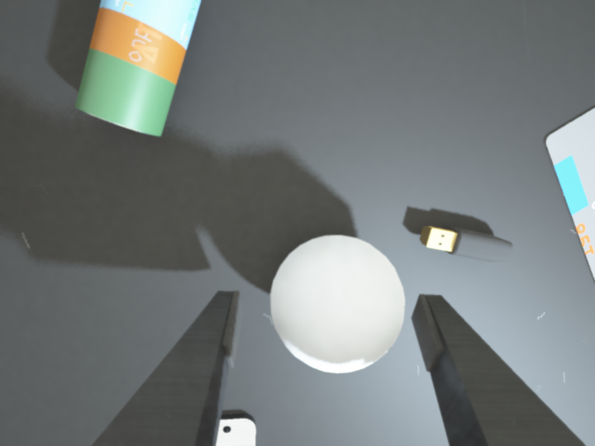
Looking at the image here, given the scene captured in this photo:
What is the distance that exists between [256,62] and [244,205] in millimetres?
54

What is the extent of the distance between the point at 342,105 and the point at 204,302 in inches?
3.92

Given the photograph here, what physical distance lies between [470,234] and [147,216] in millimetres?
132

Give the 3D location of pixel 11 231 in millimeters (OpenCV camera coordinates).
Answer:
(-109, 3, 129)

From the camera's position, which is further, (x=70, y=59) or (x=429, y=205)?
(x=429, y=205)

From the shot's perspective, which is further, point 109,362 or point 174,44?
point 109,362

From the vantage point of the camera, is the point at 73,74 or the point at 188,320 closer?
the point at 73,74

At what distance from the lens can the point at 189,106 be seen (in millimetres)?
126

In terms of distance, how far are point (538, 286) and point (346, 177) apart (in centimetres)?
11.1

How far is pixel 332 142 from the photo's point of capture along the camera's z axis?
5.35 inches

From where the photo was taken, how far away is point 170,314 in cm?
14.4

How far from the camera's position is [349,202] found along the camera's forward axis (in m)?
0.142

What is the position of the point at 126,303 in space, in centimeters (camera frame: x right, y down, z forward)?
(-7.1, 3.3, 14.0)

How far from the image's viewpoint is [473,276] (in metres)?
0.158

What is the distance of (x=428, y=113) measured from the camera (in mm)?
138

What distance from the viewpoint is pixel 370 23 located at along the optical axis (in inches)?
5.03

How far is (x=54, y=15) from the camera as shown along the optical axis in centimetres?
11.5
